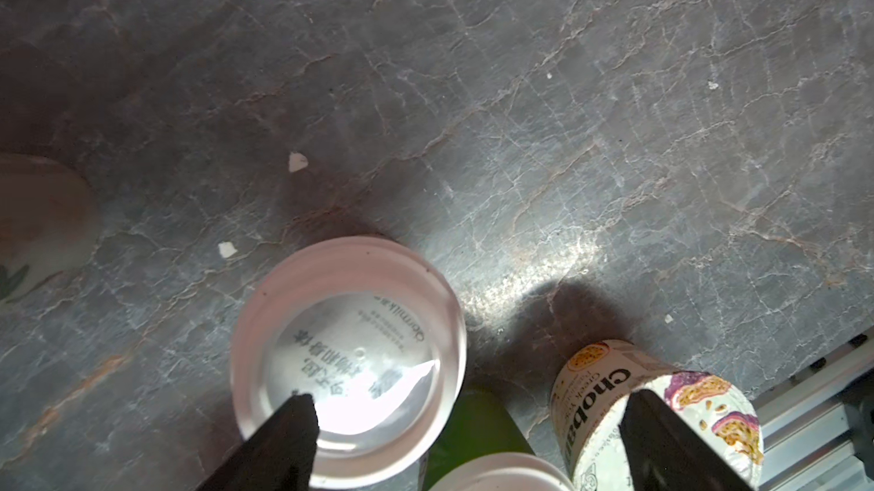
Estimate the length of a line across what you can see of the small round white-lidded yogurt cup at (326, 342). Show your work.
Real size ≈ 6.8 cm
Opposite edges: (255, 289), (442, 428)
Apparent size = √((442 - 255)² + (428 - 289)²) = 233 px
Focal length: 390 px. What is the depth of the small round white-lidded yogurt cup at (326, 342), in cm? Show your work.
Depth = focal length × real size / apparent size = 390 × 6.8 / 233 = 11.4 cm
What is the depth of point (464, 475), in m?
0.141
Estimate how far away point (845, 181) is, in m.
0.241
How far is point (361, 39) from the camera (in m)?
0.177
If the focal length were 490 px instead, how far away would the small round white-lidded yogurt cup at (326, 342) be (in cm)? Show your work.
Depth = focal length × real size / apparent size = 490 × 6.8 / 233 = 14.3 cm
